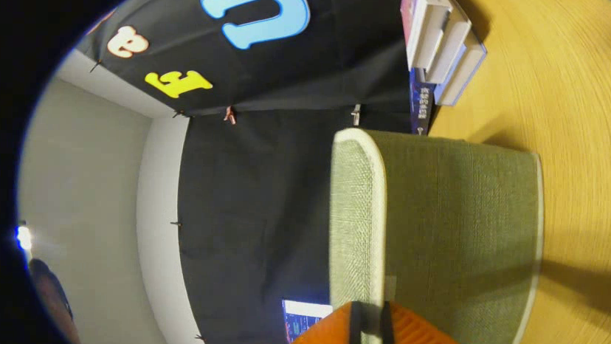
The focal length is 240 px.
**Need depth of the small bright screen at x=302, y=317 from the camera. (in metres) Leave out the unit.**
0.91

**What is the direct line distance between the storage box at x=455, y=232 and the small bright screen at x=302, y=317 in metres? Leave out the unit.**
1.05

**Distance from camera to the storage box at x=455, y=232: does it exceed 0.29 metres?**
no

**Is the camera more than 2 metres away from the spot at pixel x=260, y=166?**
no

**depth check: the spot at pixel x=448, y=35 beyond the spot at pixel x=253, y=152?**
no

